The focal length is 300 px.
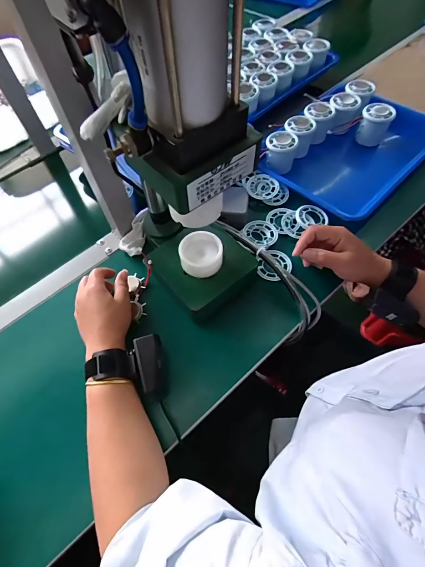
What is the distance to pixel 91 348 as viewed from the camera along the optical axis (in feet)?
1.193

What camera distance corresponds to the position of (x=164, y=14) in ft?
0.543

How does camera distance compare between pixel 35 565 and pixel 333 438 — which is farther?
pixel 35 565

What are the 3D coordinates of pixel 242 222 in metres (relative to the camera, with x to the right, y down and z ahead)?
(0.050, -0.105, 0.525)

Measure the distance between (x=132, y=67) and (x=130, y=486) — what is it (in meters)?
0.359

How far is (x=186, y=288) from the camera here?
1.405ft

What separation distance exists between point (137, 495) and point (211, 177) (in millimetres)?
315

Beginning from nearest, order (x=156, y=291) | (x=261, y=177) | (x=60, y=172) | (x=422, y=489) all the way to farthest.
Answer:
(x=422, y=489) → (x=156, y=291) → (x=261, y=177) → (x=60, y=172)

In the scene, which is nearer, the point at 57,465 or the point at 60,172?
the point at 57,465

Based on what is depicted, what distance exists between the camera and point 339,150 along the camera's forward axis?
69.5 centimetres

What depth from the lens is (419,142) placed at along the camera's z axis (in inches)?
26.84

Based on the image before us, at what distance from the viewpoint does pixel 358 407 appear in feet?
0.915

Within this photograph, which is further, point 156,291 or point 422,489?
point 156,291

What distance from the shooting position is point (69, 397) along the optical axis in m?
0.527

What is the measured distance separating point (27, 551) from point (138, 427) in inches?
8.86

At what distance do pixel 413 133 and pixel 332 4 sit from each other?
982mm

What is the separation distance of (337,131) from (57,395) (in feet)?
2.469

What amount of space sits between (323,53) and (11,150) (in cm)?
76.9

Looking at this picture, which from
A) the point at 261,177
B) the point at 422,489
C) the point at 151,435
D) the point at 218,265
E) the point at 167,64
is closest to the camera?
the point at 422,489

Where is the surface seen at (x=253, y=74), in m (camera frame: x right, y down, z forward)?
(0.085, -0.448, 0.660)

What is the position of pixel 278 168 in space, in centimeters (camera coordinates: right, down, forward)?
(13.0, -22.9, 61.0)

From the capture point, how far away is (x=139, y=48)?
194 mm

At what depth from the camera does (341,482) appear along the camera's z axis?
215 mm
